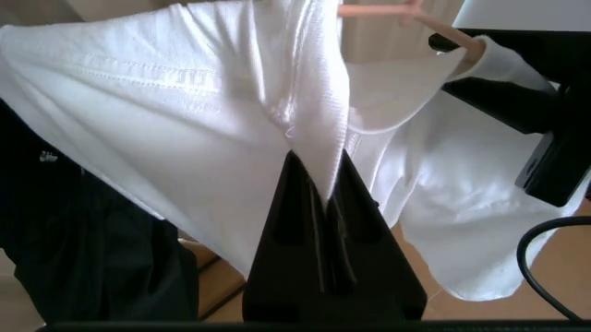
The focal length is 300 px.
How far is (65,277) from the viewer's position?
0.938ft

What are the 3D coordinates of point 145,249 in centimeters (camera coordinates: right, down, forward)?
(-17.9, 10.1, 36.2)

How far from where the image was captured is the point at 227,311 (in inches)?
47.76

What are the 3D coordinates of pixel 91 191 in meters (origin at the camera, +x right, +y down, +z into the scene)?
(-0.228, 0.028, 0.337)

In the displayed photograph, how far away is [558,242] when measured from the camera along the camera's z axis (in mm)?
1139

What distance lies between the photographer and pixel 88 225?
318 millimetres

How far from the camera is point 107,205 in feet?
1.142

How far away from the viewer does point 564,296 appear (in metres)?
1.052

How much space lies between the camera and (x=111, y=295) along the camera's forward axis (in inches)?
12.52

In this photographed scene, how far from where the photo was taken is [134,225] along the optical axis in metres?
0.366

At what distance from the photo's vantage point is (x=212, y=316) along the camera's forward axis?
1.215 m
